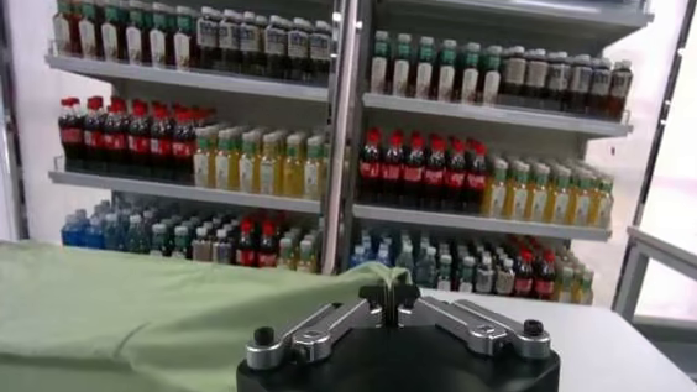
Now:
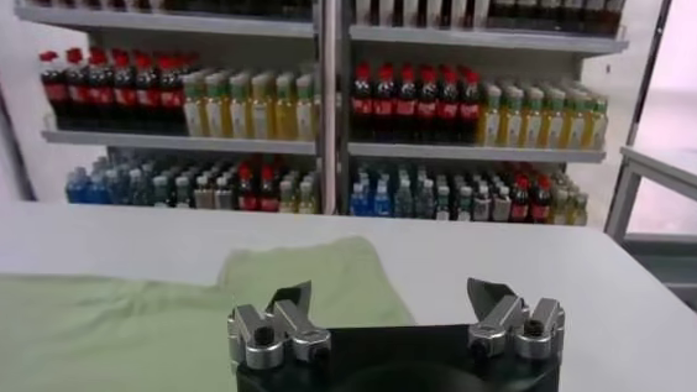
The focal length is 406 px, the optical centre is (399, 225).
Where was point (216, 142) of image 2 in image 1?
[221, 194]
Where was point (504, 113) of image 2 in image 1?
[511, 185]
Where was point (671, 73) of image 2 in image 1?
[676, 160]
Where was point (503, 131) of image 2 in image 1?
[509, 203]
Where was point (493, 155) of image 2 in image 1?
[498, 226]
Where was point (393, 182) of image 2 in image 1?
[395, 247]
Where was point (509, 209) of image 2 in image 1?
[513, 282]
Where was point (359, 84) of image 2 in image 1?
[368, 148]
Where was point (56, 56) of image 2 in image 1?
[77, 102]
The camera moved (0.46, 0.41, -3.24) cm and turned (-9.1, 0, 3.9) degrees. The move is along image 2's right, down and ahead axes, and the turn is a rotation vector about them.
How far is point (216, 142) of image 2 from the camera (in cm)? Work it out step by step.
Match in image 1: (221, 194)
Lens distortion: small
Without the rotation = (221, 194) rotated by (9.1, 0, -3.9) degrees = (213, 140)
Shift in x = 213 - 216 = -3 px, too small to triangulate
Estimated depth ≈ 130.2 cm
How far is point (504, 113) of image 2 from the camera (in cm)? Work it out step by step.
Match in image 1: (511, 185)
Lens distortion: small
Without the rotation = (511, 185) rotated by (9.1, 0, -3.9) degrees = (509, 110)
Shift in x = 509 - 504 = 5 px, too small to triangulate
Estimated depth ≈ 131.1 cm
